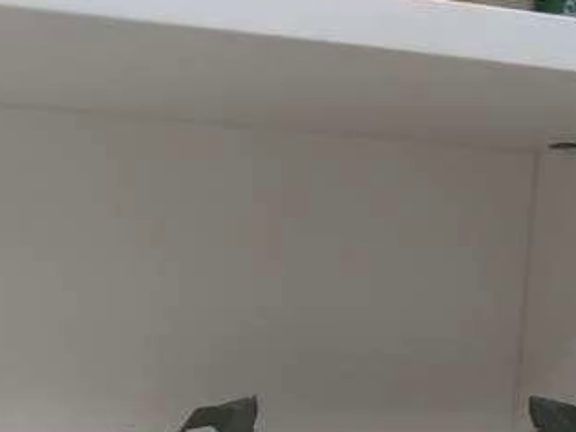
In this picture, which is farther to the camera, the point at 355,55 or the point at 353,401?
the point at 353,401

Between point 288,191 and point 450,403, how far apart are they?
7.08 inches

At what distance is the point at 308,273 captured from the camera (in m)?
0.463

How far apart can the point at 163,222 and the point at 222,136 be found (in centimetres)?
6.5

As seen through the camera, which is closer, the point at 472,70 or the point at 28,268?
the point at 472,70

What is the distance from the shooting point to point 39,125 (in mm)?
448

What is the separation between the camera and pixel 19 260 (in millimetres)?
449

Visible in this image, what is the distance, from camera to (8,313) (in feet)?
1.473

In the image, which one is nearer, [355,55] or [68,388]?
[355,55]

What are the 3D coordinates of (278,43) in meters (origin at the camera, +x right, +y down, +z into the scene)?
(-0.002, -0.054, 0.230)

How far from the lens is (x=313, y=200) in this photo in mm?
463

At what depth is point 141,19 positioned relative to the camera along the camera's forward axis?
219 millimetres

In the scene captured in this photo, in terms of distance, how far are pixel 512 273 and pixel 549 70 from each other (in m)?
0.266

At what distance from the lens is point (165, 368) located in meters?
0.457

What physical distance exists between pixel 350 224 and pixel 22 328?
0.692 ft

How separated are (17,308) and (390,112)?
25.8 cm

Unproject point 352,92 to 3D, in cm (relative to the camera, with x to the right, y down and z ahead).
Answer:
(2.8, -5.2, 30.4)

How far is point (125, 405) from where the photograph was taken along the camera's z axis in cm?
45.5

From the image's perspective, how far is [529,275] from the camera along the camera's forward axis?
470 millimetres

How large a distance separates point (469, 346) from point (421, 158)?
131mm

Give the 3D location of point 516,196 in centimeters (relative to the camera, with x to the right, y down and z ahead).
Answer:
(15.5, -1.3, 47.4)
